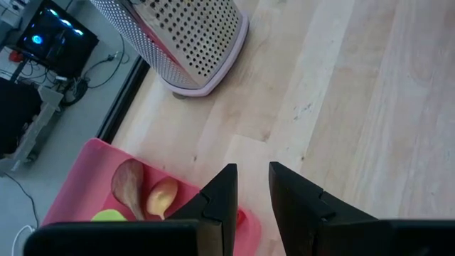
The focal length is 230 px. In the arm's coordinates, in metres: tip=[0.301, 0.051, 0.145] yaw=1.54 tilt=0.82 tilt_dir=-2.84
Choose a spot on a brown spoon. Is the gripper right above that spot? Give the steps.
Brown spoon: pixel (129, 175)
Spot straight below the gripper: (289, 205)
Offset right in the picture ≈ -0.217 m
Offset up in the picture ≈ 0.046 m
Picture right, in the arm's axes = (cos(yaw), sin(yaw)) = (cos(1.54), sin(1.54)) = (0.031, 1.000)
Picture up, in the arm's axes = (-sin(yaw), cos(yaw)) = (-1.000, 0.031)
Move = offset right · picture right + offset up · picture up = -0.217 · (0.031, 1.000) + 0.046 · (-1.000, 0.031) = (-0.053, -0.216) m
Goal = tip + move = (0.301, 0.051) + (-0.053, -0.216) = (0.248, -0.165) m
Distance to move = √((-0.053)² + (-0.216)²) = 0.222 m
Lined up (within 0.02 m)? 0.222 ≥ 0.02, so no
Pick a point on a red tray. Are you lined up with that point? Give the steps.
Red tray: pixel (86, 198)
Spot straight below the gripper: (289, 205)
Offset right in the picture ≈ -0.302 m
Offset up in the picture ≈ 0.020 m
Picture right, in the arm's axes = (cos(yaw), sin(yaw)) = (cos(1.54), sin(1.54)) = (0.031, 1.000)
Picture up, in the arm's axes = (-sin(yaw), cos(yaw)) = (-1.000, 0.031)
Move = offset right · picture right + offset up · picture up = -0.302 · (0.031, 1.000) + 0.020 · (-1.000, 0.031) = (-0.029, -0.301) m
Goal = tip + move = (0.301, 0.051) + (-0.029, -0.301) = (0.272, -0.250) m
Distance to move = √((-0.029)² + (-0.301)²) = 0.302 m
Lined up (within 0.02 m)? 0.302 ≥ 0.02, so no
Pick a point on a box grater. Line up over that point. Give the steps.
Box grater: pixel (185, 34)
Spot straight below the gripper: (289, 205)
Offset right in the picture ≈ -0.086 m
Offset up in the picture ≈ 0.180 m
Picture right, in the arm's axes = (cos(yaw), sin(yaw)) = (cos(1.54), sin(1.54)) = (0.031, 1.000)
Picture up, in the arm's axes = (-sin(yaw), cos(yaw)) = (-1.000, 0.031)
Move = offset right · picture right + offset up · picture up = -0.086 · (0.031, 1.000) + 0.180 · (-1.000, 0.031) = (-0.183, -0.080) m
Goal = tip + move = (0.301, 0.051) + (-0.183, -0.080) = (0.118, -0.029) m
Distance to move = √((-0.183)² + (-0.080)²) = 0.200 m
Lined up before the move (within 0.02 m)? 0.200 ≥ 0.02, so no
